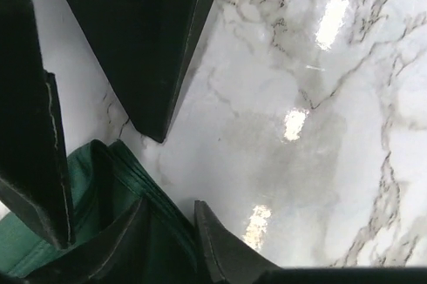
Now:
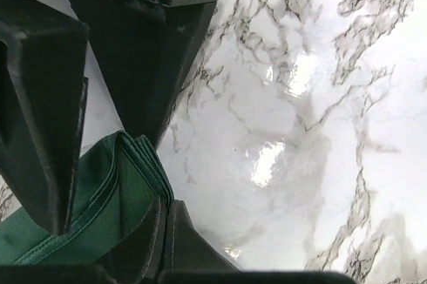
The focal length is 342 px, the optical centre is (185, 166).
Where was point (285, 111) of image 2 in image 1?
[284, 85]
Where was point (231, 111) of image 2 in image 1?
[212, 91]
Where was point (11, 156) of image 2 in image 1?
moved
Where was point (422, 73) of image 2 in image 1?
out of view
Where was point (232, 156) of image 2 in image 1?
[216, 148]
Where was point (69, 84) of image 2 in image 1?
moved
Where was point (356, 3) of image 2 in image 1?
out of view
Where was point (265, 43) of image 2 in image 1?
out of view
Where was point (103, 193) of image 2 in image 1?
moved
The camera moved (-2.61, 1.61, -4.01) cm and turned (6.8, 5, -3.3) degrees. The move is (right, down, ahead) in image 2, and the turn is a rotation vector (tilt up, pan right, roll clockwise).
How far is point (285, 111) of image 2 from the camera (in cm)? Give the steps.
Match in image 1: (284, 85)
Lens distortion: small
Corrected for the turn = (284, 85) rotated by (-6.8, -5, 3.3) degrees = (254, 133)
Parallax in x = 254 - 285 = -31 px
Pixels from centre = 254 - 185 = 69 px
Depth = (focal length * move right - pixels from centre * move ahead) / parallax = (342 * (-2.61) - 69 * (-4.01)) / (-31) = (-892.62 - (-276.69)) / (-31) = -615.93 / (-31) = 19.9 cm
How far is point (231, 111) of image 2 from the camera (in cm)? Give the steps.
Match in image 1: (212, 91)
Lens distortion: small
Corrected for the turn = (212, 91) rotated by (-6.8, -5, 3.3) degrees = (185, 134)
Parallax in x = 185 - 231 = -46 px
Pixels from centre = 185 - 185 = 0 px
Depth = (focal length * move right - pixels from centre * move ahead) / parallax = (342 * (-2.61) - 0 * (-4.01)) / (-46) = (-892.62 - 0) / (-46) = -892.62 / (-46) = 19.4 cm
